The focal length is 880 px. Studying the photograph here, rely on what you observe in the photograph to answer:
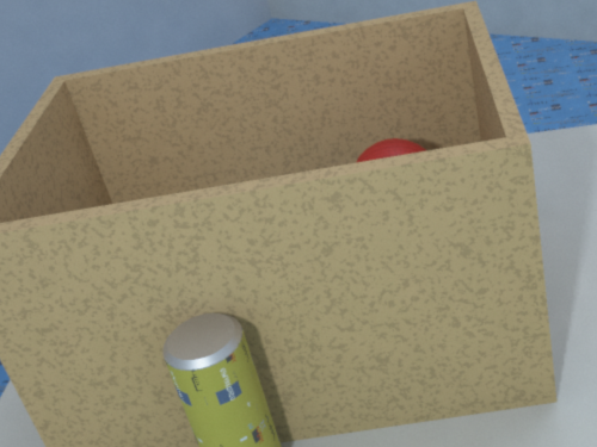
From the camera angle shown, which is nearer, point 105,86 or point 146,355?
point 146,355

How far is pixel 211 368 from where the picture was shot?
1.861ft

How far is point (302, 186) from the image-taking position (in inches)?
21.66

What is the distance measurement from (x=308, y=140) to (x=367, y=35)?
0.380ft

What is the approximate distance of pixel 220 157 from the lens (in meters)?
0.83

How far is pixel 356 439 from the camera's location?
0.66 meters

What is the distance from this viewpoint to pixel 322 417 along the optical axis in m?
0.66

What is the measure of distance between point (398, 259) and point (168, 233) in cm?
14.9

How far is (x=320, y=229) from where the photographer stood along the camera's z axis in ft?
1.86

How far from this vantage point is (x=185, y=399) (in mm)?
589

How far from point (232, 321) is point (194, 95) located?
0.897 ft

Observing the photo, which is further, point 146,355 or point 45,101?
point 45,101

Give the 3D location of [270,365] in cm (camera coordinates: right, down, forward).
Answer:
(-1.9, 10.0, 63.3)

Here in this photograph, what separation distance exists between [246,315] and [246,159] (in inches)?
9.80

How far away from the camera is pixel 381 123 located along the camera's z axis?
0.80 metres

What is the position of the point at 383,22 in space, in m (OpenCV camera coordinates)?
(0.073, -0.173, 0.746)
